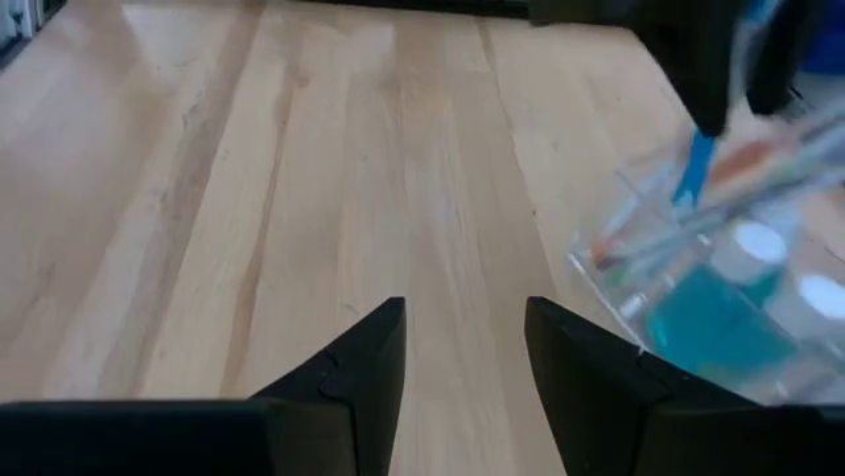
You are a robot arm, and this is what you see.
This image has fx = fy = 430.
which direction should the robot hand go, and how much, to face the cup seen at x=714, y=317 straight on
About 14.2 centimetres to the right and 6.1 centimetres down.

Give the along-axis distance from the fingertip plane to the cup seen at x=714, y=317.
That'd be 9.8 centimetres.

